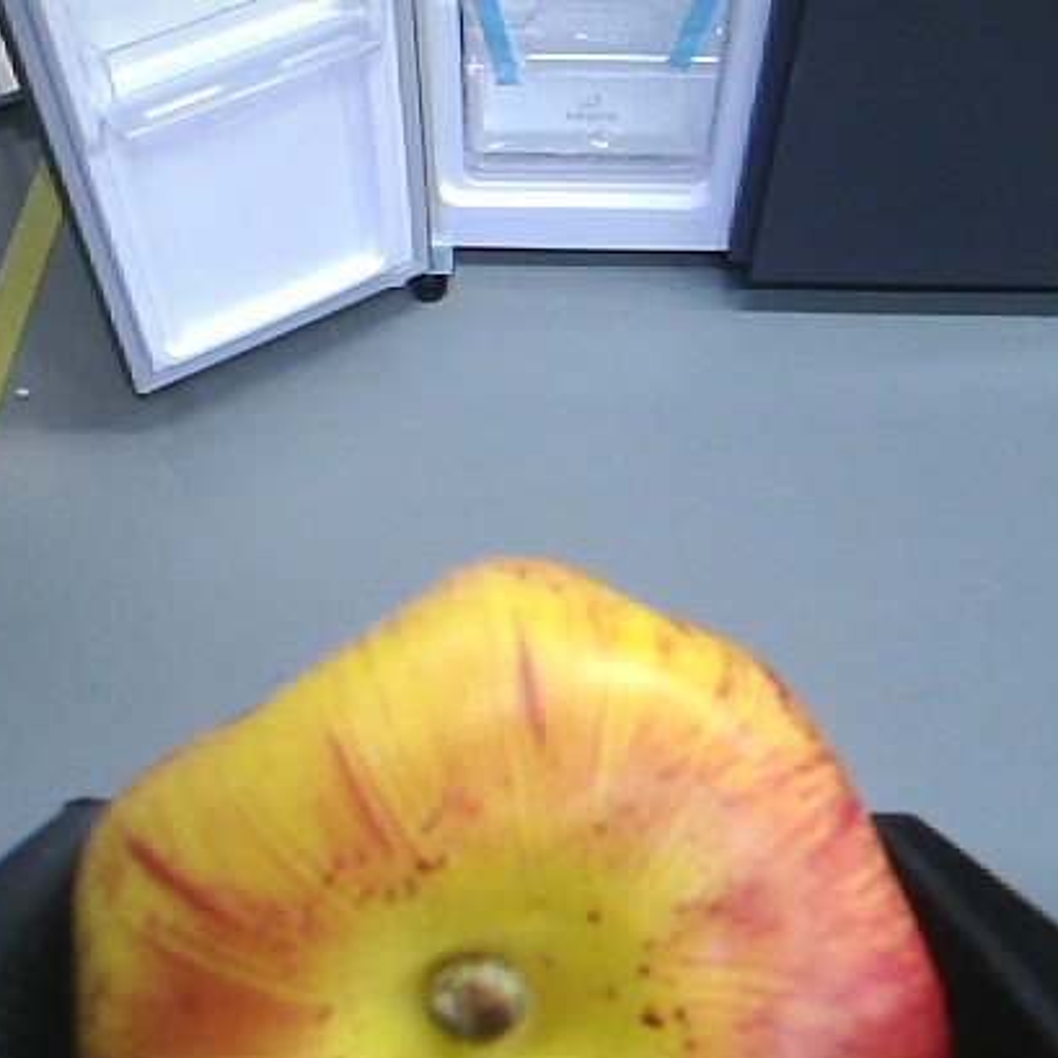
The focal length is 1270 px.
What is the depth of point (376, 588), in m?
1.327
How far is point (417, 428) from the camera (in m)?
1.451
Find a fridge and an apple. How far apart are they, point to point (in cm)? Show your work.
Fridge: pixel (272, 161), depth ≈ 129.8 cm
Apple: pixel (513, 932), depth ≈ 9.5 cm
Difference in the image plane ≈ 50.9 cm
Depth difference = 129.8 − 9.5 = 120.3 cm
Distance = √(difference in the image plane² + depth difference²) = √(50.9² + 120.3²) = 130.6 cm
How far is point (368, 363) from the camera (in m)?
1.509
